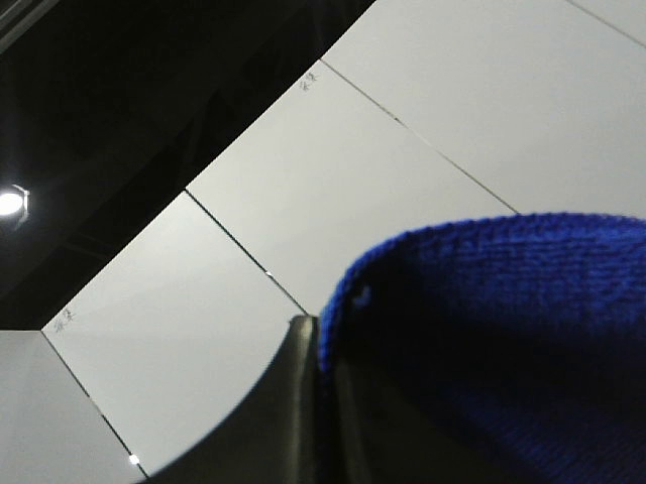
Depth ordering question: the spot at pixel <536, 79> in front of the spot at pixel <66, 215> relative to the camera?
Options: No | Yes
Yes
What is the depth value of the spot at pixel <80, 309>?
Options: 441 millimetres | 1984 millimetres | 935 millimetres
935 millimetres
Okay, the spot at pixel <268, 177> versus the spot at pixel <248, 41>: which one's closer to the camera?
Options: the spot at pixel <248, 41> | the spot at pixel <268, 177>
the spot at pixel <268, 177>
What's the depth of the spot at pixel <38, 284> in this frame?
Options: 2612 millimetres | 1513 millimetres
2612 millimetres
